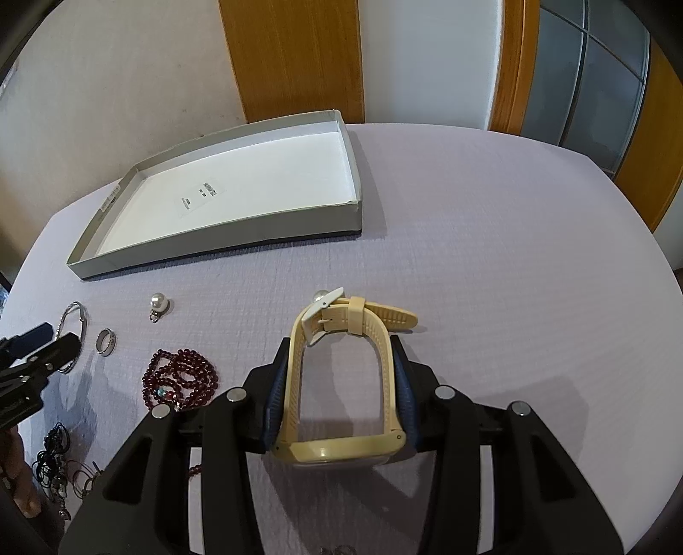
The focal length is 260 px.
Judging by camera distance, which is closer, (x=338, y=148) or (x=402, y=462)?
(x=402, y=462)

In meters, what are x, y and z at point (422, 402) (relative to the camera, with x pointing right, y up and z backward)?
(0.025, -0.038, -0.072)

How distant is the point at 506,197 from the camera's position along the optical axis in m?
0.197

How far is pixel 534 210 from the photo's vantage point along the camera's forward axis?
18.7 cm

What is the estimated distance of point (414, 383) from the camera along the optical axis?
0.080m

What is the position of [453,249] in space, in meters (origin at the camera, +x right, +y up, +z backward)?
(0.074, 0.020, -0.164)

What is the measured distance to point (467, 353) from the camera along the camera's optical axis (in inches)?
4.84

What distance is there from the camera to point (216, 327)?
0.142 m

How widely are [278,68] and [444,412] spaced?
365 mm

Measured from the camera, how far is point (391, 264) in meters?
0.161

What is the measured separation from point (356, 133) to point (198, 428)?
1.019 feet

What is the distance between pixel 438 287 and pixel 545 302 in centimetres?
7.9

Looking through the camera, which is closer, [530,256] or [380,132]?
[530,256]

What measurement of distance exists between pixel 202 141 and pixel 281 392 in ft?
1.061

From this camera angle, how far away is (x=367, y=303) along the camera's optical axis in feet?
0.403

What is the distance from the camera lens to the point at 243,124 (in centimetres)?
31.7

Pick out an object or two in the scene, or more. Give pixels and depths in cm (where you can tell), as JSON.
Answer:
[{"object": "cream watch", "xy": [342, 376], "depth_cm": 12.2}, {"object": "pearl pendant", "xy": [159, 303], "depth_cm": 14.6}, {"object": "dark red bead strand", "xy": [182, 378]}, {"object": "small printed label", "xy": [201, 197], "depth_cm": 22.4}, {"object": "shallow grey box", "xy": [222, 243], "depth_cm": 16.8}, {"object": "lilac tablecloth", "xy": [491, 256], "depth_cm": 15.9}]

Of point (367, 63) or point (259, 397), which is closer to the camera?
point (259, 397)
